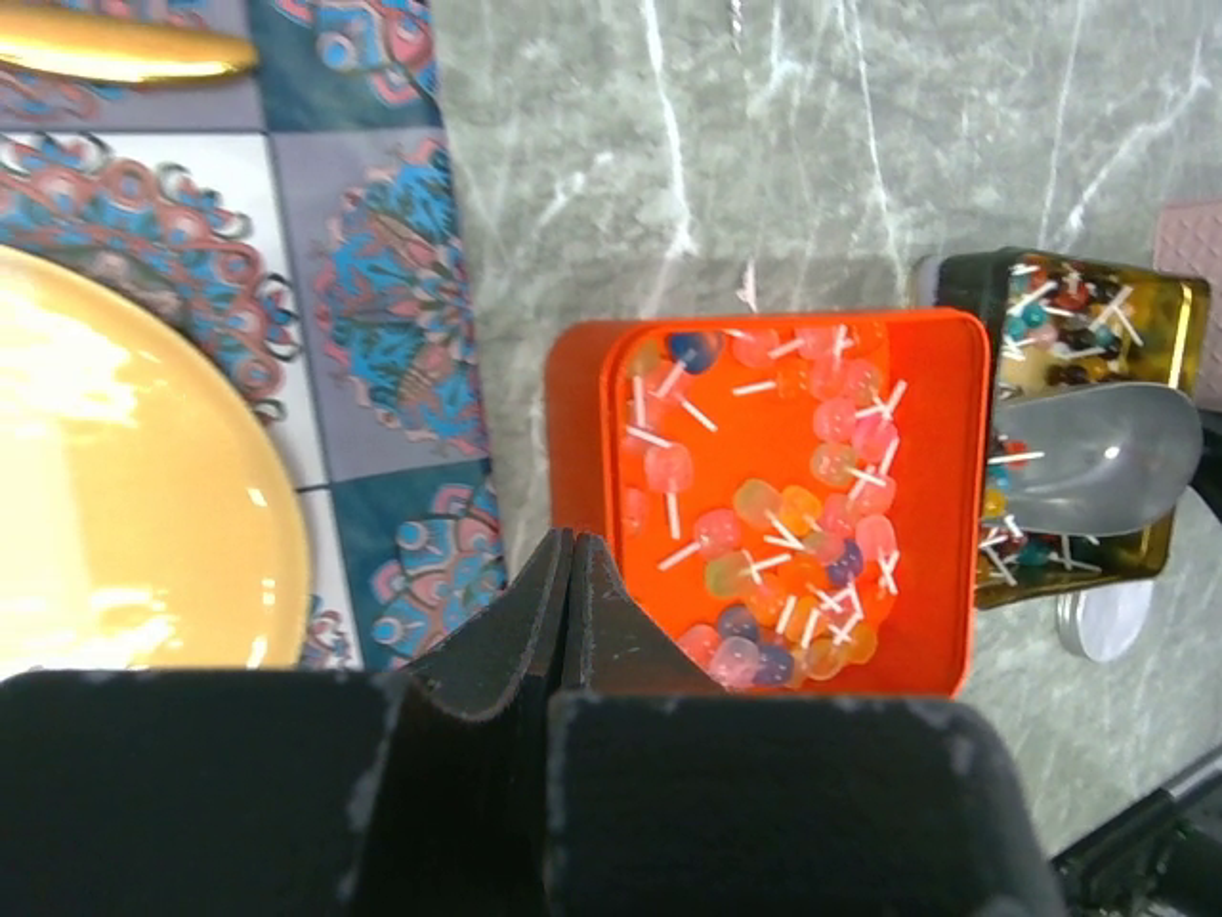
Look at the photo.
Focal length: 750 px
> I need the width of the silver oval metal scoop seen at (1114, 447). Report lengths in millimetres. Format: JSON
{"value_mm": 92}
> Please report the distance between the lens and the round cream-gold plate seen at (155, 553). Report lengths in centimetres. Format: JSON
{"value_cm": 23.3}
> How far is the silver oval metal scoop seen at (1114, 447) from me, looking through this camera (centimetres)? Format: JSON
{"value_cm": 37.9}
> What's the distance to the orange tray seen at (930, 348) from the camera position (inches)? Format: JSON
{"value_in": 13.4}
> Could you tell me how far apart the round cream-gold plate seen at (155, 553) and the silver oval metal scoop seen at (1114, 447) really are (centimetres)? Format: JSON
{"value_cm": 42.8}
